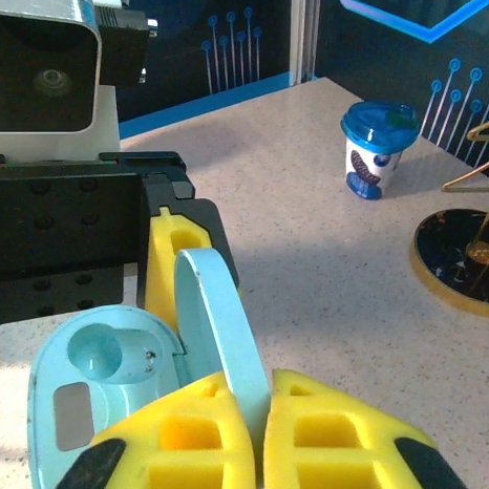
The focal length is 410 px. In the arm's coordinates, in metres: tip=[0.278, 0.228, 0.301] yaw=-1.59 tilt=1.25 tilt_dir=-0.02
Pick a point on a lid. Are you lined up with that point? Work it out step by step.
Lid: at (219, 332)
Where the gripper would land if lowered vertically: (258, 393)
Offset right in the picture ≈ -0.007 m
Offset up in the picture ≈ 0.005 m
Picture right, in the arm's axes = (cos(yaw), sin(yaw)) = (cos(-1.59), sin(-1.59)) = (-0.019, -1.000)
Picture up, in the arm's axes = (-sin(yaw), cos(yaw)) = (1.000, -0.019)
Move = offset right × picture right + offset up × picture up = -0.007 × (-0.019, -1.000) + 0.005 × (1.000, -0.019) = (0.005, 0.007) m
Target = tip + move = (0.278, 0.228) + (0.005, 0.007) = (0.283, 0.235) m
Length of the move = √(0.005² + 0.007²) = 0.009 m
Lined up (within 0.02 m)? 0.009 < 0.02, so yes
